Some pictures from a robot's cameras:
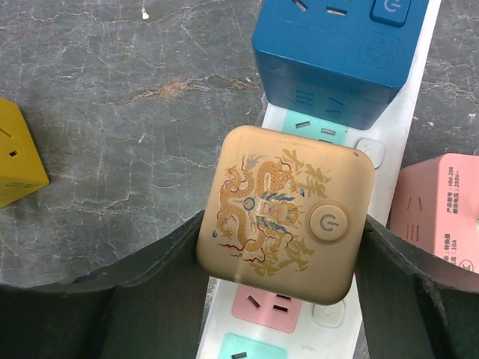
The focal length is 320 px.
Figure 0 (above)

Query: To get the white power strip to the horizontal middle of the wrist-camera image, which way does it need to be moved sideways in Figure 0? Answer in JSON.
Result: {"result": "left"}
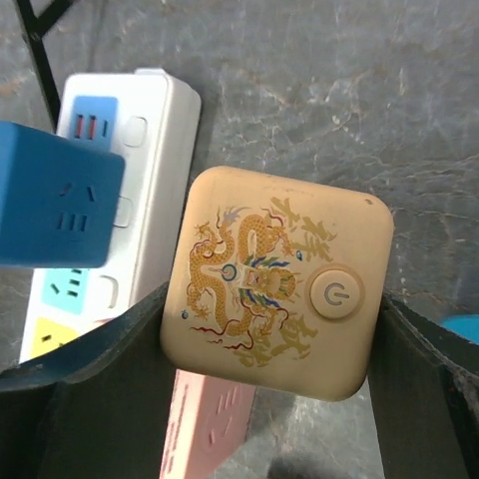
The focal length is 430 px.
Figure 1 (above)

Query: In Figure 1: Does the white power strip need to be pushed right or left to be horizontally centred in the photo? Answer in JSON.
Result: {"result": "right"}
